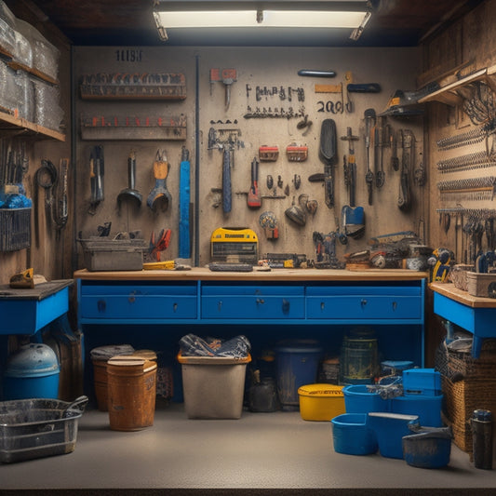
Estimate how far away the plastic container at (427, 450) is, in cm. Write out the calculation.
Endpoints: (402, 447), (451, 447)
Real size ≈ 26.1 cm
Size in pixels = 451 - 402 = 49 px
Focal length ≈ 720 px
Depth = focal length × real size / size in pixels = 720 × 26.1 / 49 = 383.5 cm
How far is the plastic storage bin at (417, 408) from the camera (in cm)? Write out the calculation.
Endpoints: (390, 409), (442, 410)
Real size ≈ 31.5 cm
Size in pixels = √((442 - 390)² + (410 - 409)²) = 52 px
Depth = focal length × real size / size in pixels = 720 × 31.5 / 52 = 436.2 cm
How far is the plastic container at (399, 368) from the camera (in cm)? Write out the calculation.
Endpoints: (380, 366), (414, 366)
Real size ≈ 23.5 cm
Size in pixels = 414 - 380 = 34 px
Depth = focal length × real size / size in pixels = 720 × 23.5 / 34 = 497.6 cm
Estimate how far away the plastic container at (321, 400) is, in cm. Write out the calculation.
Endpoints: (298, 402), (344, 402)
Real size ≈ 31.3 cm
Size in pixels = 344 - 298 = 46 px
Depth = focal length × real size / size in pixels = 720 × 31.3 / 46 = 489.9 cm
